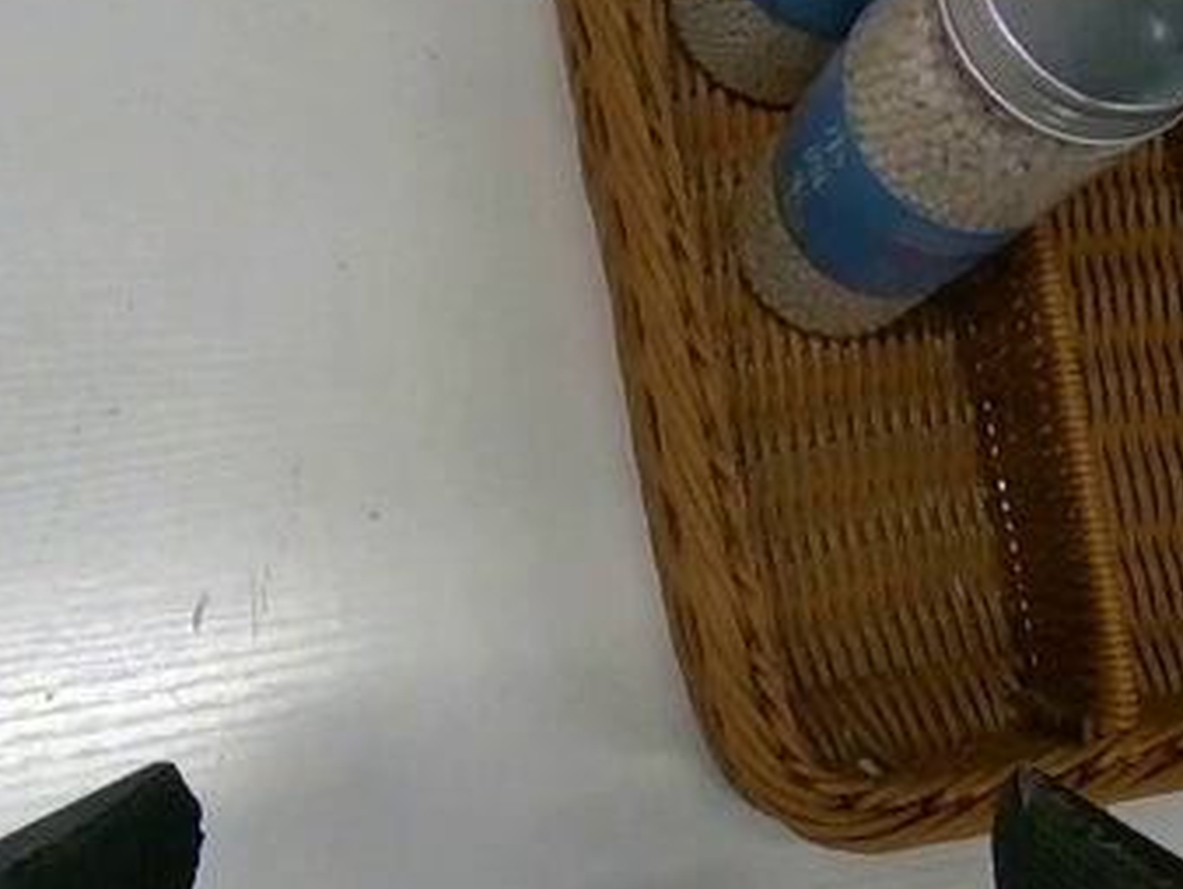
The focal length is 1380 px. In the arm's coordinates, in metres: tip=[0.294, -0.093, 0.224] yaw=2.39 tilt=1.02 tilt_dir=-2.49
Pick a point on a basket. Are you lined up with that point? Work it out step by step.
Basket: pixel (1065, 495)
Where the gripper would land if lowered vertically: (407, 786)
Error right in the image ≈ 0.159 m
Error up in the image ≈ 0.075 m
Image right, in the arm's axes = (cos(yaw), sin(yaw)) = (cos(2.39), sin(2.39)) = (-0.731, 0.683)
Image up, in the arm's axes = (-sin(yaw), cos(yaw)) = (-0.683, -0.731)
Move = error right × image right + error up × image up = 0.159 × (-0.731, 0.683) + 0.075 × (-0.683, -0.731) = (-0.167, 0.054) m
Goal = tip + move = (0.294, -0.093) + (-0.167, 0.054) = (0.127, -0.039) m
Distance to move = √((-0.167)² + 0.054²) = 0.176 m
Lined up (within 0.02 m)? 0.176 ≥ 0.02, so no
